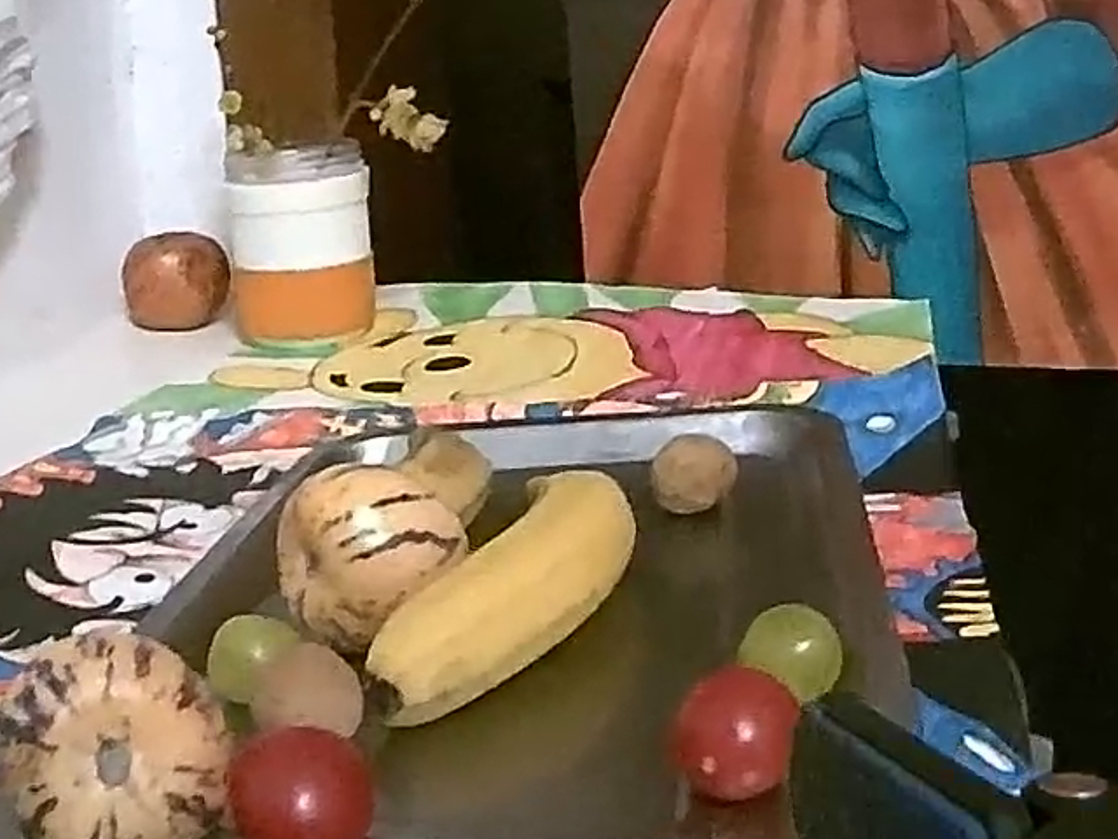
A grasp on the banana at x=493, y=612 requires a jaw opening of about 32 millimetres.
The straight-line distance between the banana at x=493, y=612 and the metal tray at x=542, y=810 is 60 millimetres.
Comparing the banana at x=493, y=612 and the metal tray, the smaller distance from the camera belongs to the metal tray.
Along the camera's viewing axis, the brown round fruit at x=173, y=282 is 765 millimetres out.
